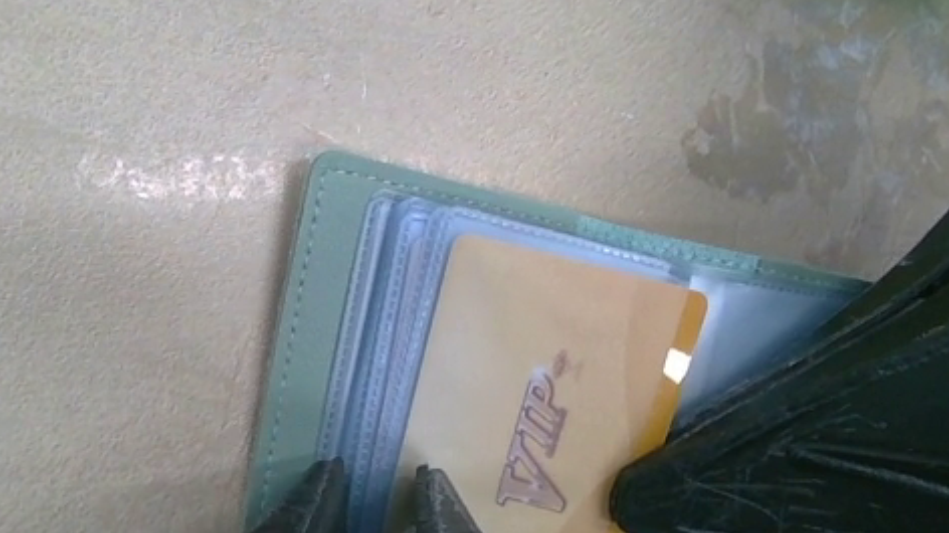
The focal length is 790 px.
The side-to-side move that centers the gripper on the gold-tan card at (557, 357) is 4 centimetres to the right.
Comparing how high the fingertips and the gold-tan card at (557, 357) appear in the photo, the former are lower.
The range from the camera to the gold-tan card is 16 centimetres.
